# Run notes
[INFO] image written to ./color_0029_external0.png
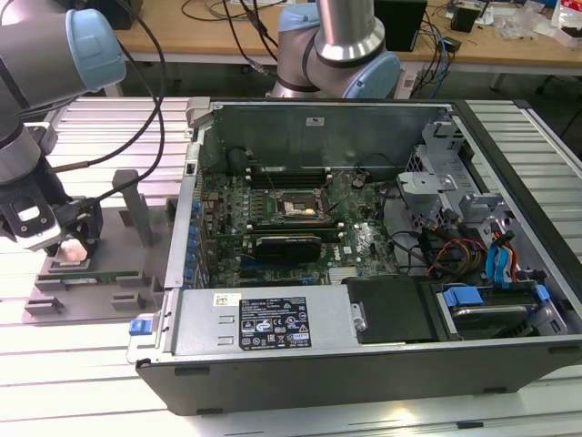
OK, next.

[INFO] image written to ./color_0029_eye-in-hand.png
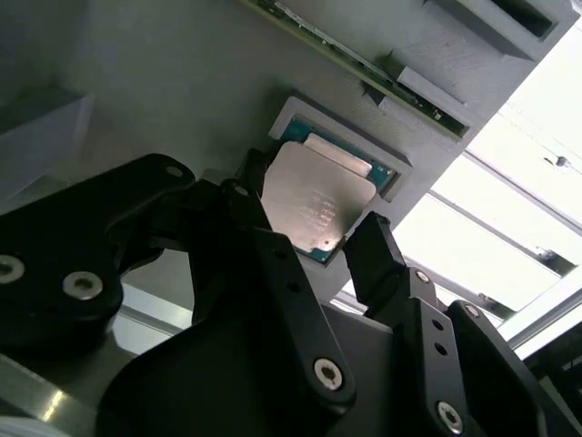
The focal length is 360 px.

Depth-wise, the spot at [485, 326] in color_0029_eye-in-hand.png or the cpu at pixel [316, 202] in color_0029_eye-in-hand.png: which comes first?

spot at [485, 326] in color_0029_eye-in-hand.png

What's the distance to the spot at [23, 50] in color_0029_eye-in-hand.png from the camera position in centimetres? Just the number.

13.5

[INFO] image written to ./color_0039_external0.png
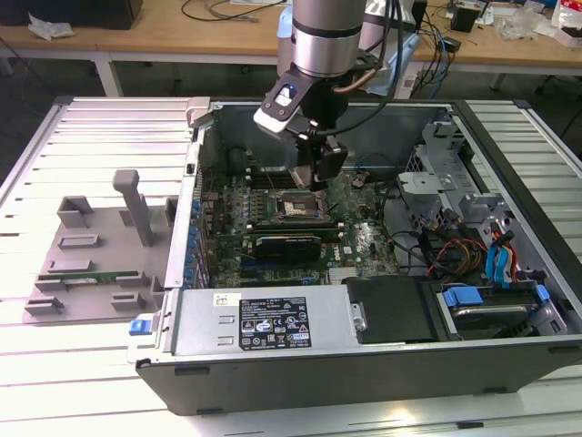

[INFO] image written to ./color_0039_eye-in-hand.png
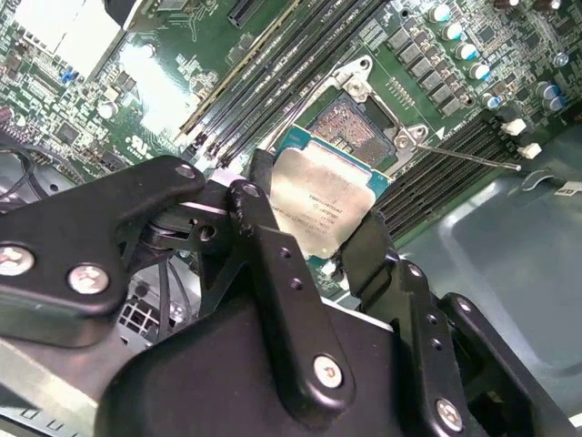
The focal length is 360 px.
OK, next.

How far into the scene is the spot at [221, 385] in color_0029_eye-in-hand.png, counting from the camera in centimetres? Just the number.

6.3

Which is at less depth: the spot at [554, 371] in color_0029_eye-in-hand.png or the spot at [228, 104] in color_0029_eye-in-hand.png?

spot at [228, 104] in color_0029_eye-in-hand.png

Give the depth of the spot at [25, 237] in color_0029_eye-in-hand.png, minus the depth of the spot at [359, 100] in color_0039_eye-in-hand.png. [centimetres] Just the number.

-15.1

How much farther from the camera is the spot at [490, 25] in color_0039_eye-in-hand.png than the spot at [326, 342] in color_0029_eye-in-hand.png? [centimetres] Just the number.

13.1

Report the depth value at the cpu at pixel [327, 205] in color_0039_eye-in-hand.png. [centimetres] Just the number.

14.3

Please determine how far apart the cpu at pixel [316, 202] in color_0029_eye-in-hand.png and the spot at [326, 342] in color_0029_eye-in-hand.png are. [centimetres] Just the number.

8.5

